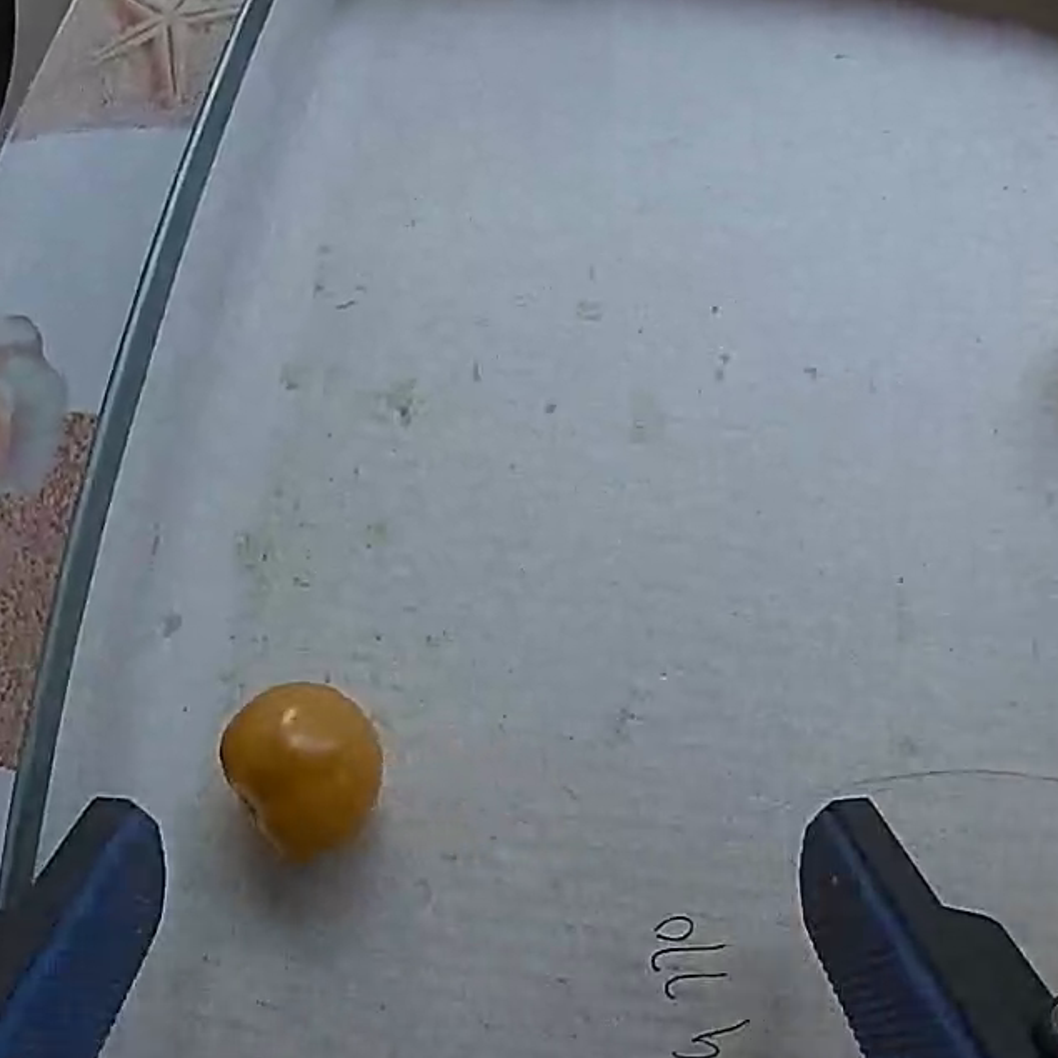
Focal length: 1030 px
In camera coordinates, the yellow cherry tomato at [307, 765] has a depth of 0.13 m.
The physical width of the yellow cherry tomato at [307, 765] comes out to 0.02 m.
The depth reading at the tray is 0.17 m.
